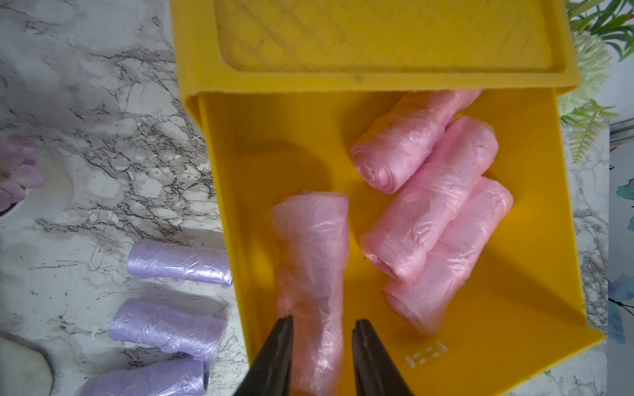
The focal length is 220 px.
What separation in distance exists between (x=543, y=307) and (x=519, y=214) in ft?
0.19

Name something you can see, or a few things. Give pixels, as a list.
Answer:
- pink roll (310, 260)
- pulled-out top drawer (268, 154)

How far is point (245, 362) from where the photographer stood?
0.26 meters

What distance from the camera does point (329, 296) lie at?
0.10m

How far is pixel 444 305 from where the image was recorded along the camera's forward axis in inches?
5.41

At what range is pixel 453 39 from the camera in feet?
0.30

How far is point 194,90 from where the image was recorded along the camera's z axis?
0.215 ft

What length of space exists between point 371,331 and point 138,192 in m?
0.29

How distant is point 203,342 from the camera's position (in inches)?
8.95

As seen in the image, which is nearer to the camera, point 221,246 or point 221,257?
point 221,257

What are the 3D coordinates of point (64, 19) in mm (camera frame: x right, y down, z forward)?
(-283, -189, 246)

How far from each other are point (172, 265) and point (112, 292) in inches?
3.11

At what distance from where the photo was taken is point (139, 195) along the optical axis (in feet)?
0.82

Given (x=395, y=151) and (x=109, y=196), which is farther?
(x=109, y=196)

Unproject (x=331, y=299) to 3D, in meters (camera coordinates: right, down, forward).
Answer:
(0.005, 0.041, 0.099)

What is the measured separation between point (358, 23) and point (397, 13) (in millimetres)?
18

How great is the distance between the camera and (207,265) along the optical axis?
0.771 ft

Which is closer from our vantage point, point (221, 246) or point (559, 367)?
point (221, 246)
